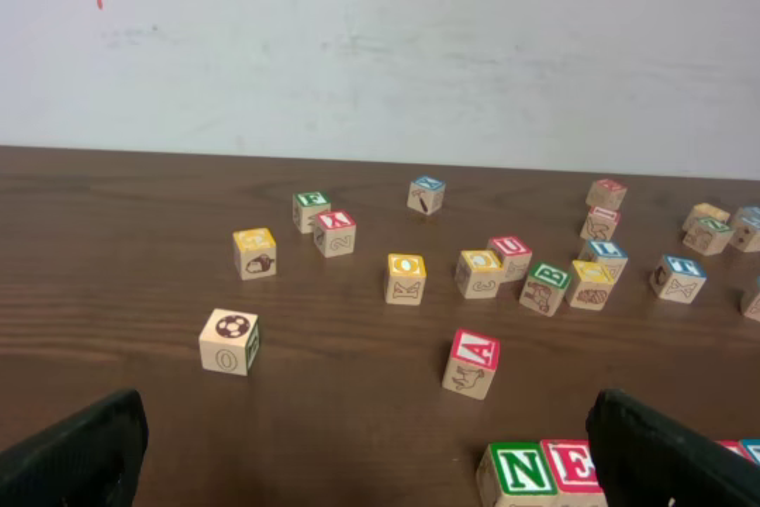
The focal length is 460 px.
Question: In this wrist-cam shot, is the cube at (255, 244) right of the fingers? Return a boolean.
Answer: False

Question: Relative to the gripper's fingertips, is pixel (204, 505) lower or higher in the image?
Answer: Lower.

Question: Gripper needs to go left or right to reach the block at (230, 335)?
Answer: Left.

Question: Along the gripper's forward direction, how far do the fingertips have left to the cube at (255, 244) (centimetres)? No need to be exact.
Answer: 27 cm.

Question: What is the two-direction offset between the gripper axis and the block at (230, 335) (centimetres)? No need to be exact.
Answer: Left 8 cm / down 10 cm.

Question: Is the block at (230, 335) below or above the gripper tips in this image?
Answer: Above.

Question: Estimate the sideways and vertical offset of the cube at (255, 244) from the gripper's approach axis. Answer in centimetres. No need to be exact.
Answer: Left 9 cm / down 9 cm.

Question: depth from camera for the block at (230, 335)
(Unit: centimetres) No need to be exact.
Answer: 29 cm.

